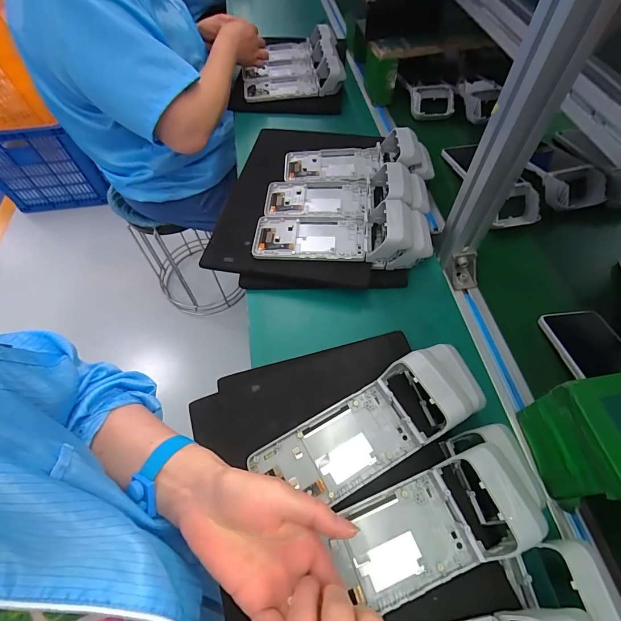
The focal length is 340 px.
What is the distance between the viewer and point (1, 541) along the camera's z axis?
0.196 meters

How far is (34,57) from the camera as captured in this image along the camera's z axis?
0.523 metres

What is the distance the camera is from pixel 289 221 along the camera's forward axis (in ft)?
1.700

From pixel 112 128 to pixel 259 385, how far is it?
57.6 centimetres

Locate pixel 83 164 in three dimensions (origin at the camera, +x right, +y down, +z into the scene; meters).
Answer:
(-0.863, -0.556, 1.299)

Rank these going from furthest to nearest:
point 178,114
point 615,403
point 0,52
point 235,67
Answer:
1. point 0,52
2. point 235,67
3. point 178,114
4. point 615,403

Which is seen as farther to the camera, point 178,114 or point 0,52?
point 0,52

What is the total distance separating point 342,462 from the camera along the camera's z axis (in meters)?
0.349

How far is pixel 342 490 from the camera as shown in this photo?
336mm

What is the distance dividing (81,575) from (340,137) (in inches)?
25.53

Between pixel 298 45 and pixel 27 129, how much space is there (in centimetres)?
97.0

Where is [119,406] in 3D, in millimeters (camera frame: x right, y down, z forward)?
(-199, 100, 355)

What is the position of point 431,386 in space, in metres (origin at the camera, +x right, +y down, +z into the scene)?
(0.119, 0.075, 0.336)

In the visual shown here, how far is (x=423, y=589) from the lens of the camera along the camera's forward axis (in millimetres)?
292

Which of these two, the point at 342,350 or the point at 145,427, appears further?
the point at 342,350

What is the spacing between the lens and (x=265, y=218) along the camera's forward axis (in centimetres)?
52.2

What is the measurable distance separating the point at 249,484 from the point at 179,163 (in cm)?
68.9

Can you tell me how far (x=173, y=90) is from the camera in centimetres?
54.1

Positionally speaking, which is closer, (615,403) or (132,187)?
(615,403)

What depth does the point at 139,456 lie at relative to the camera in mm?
313

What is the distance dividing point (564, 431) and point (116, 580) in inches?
15.15

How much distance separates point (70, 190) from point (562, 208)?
5.415 ft

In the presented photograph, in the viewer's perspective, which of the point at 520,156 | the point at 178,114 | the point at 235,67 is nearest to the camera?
the point at 520,156
